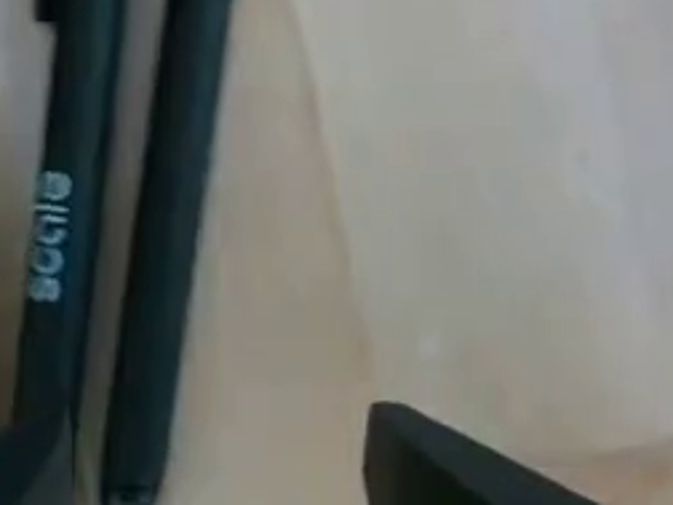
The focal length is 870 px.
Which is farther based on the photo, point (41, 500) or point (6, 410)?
point (6, 410)

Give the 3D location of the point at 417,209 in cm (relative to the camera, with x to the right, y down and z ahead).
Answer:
(1.1, -0.6, 13.5)

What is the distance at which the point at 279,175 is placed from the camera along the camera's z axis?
13.1cm

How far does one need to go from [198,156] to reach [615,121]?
0.062 metres

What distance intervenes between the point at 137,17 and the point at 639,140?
0.076 m

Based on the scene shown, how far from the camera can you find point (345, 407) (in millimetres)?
132

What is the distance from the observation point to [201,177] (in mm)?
124

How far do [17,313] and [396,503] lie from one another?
0.061 meters

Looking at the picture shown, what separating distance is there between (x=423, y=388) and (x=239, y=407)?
2.8 cm

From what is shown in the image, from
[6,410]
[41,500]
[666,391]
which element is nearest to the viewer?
[41,500]

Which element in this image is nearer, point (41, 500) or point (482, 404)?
point (41, 500)

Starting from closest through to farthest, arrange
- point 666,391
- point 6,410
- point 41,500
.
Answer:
point 41,500, point 6,410, point 666,391

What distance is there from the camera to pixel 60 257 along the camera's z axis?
0.115 meters

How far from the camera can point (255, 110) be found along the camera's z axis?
130 millimetres

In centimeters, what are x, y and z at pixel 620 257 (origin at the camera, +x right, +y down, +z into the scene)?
(4.1, 0.1, 14.1)

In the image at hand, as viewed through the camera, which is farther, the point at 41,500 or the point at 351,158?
the point at 351,158

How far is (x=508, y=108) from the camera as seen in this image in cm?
13.7

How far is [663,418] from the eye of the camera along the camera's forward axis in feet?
0.465

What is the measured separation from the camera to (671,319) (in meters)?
0.142

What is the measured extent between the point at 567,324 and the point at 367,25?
0.053 metres

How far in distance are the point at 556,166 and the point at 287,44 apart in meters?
0.044

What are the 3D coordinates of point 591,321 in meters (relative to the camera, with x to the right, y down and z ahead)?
(0.037, 0.011, 0.140)

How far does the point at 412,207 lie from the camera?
5.30 inches
